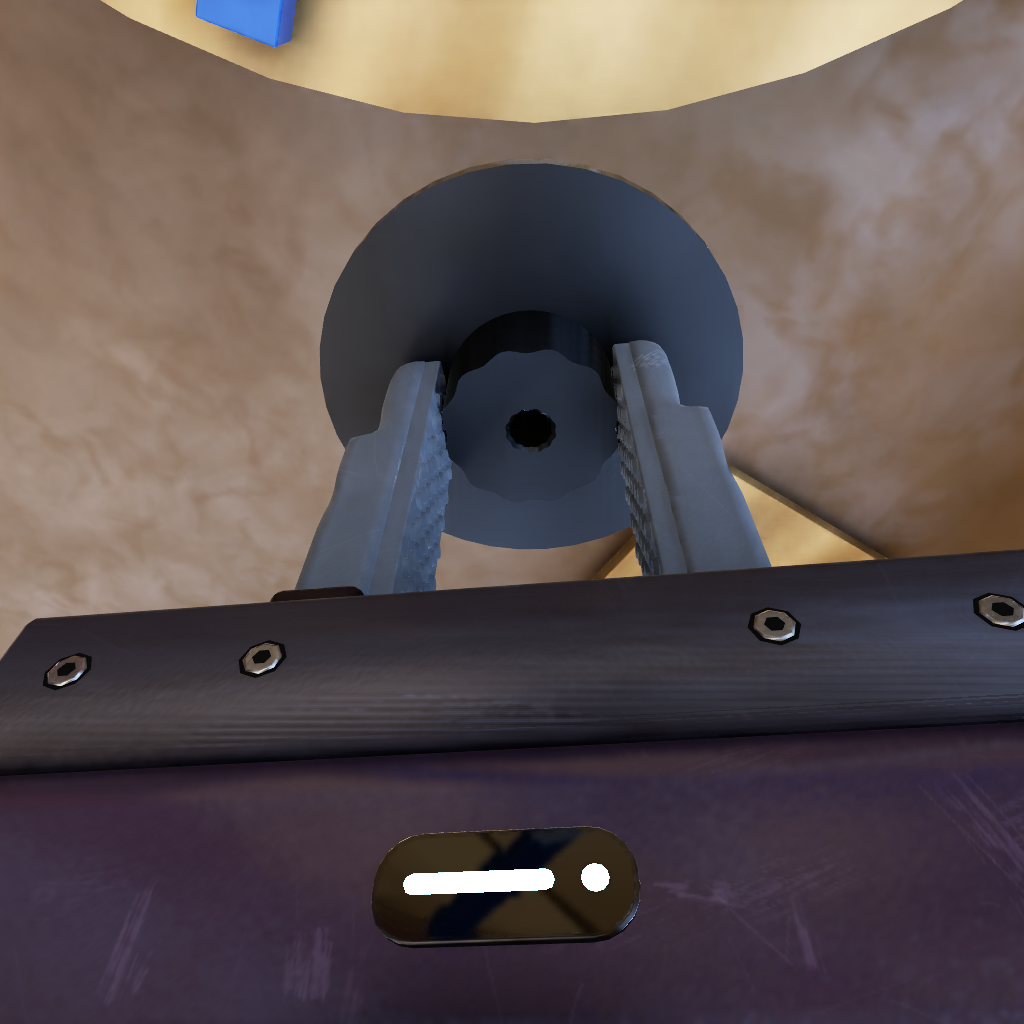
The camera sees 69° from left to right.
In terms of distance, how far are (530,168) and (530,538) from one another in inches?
3.44

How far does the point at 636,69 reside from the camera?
160 millimetres

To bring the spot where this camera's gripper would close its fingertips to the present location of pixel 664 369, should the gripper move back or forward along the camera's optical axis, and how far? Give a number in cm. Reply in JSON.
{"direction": "back", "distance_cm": 2.0}

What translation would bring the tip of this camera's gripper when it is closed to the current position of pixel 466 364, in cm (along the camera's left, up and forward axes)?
(1.3, 0.3, -1.7)

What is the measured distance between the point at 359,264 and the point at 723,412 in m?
0.084

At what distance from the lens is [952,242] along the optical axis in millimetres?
299

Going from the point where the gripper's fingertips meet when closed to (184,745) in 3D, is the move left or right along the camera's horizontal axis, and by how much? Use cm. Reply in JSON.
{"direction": "left", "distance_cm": 3.4}

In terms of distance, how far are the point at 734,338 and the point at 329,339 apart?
8.5 centimetres

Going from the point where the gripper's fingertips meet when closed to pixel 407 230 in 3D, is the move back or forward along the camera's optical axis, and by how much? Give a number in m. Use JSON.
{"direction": "back", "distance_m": 0.019}

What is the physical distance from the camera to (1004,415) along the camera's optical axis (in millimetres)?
347

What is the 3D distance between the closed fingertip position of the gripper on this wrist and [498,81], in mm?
68

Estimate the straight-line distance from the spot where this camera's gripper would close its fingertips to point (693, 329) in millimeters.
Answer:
37

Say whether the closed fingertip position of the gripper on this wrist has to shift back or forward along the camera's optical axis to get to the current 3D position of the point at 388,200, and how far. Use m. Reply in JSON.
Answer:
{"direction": "forward", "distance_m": 0.131}

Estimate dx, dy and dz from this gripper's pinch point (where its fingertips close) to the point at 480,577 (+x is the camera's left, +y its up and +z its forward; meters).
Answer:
(0.022, -0.063, 0.253)

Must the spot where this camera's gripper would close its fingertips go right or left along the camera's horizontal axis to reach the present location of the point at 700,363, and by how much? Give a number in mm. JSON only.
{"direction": "right", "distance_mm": 36}

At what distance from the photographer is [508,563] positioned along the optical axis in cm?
40.8

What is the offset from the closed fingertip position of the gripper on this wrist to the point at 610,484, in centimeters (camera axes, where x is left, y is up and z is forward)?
(-2.0, -1.9, 1.6)

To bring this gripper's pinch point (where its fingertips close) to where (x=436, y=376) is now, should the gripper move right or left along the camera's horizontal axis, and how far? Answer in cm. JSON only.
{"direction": "left", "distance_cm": 1.9}

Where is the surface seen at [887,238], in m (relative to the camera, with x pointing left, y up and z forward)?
(-0.151, 0.110, 0.299)

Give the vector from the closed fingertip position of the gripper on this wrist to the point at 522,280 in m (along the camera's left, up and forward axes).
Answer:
(0.002, 0.020, -0.013)
